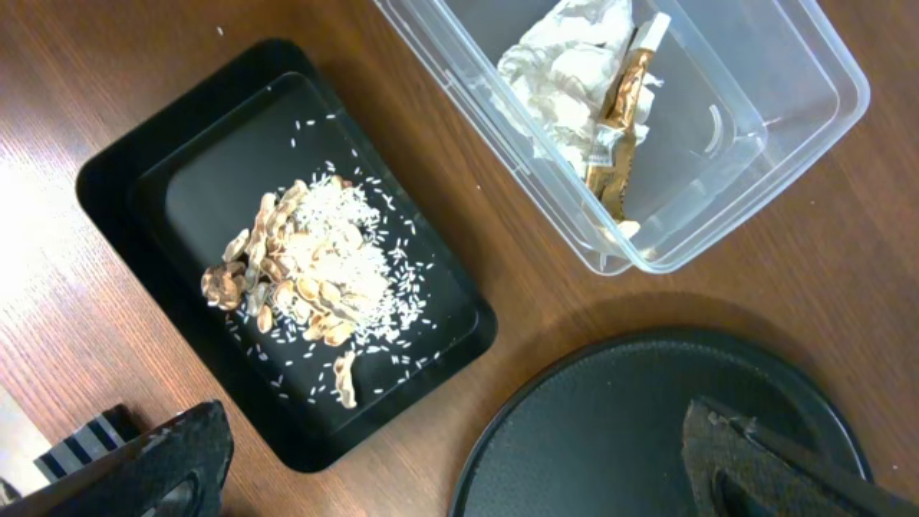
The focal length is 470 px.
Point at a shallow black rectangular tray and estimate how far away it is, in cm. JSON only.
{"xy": [174, 185], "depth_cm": 35.8}
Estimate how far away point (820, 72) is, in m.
0.30
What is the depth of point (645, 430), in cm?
38.9
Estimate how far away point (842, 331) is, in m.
0.40
